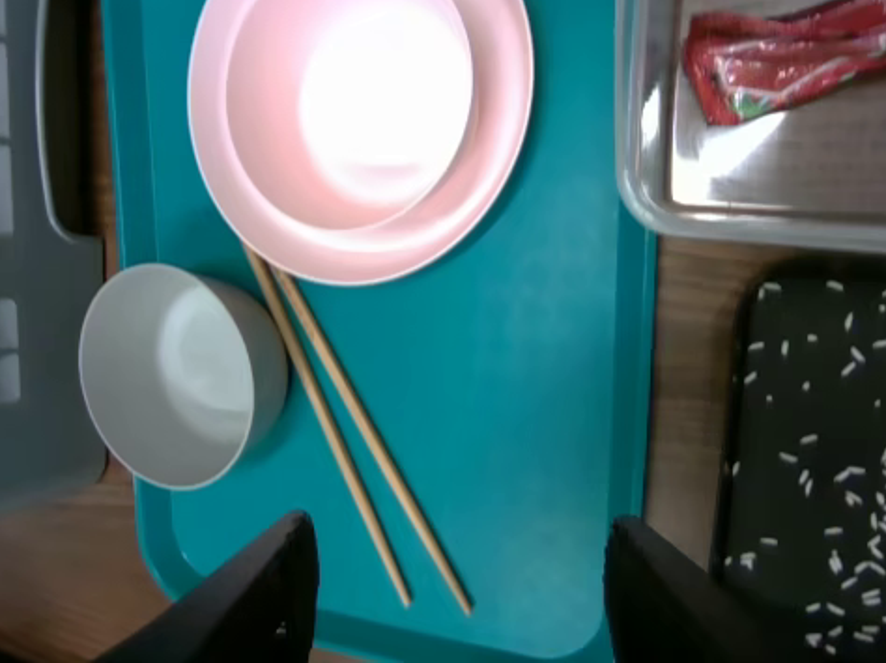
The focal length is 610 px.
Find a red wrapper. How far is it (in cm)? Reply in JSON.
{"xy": [765, 64], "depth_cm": 23.5}
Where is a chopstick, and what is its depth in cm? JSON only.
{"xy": [290, 338], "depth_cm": 33.5}
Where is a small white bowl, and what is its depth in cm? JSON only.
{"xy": [184, 365], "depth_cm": 36.8}
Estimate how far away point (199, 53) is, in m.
0.321
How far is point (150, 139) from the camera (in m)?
0.358
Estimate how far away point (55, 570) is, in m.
0.438
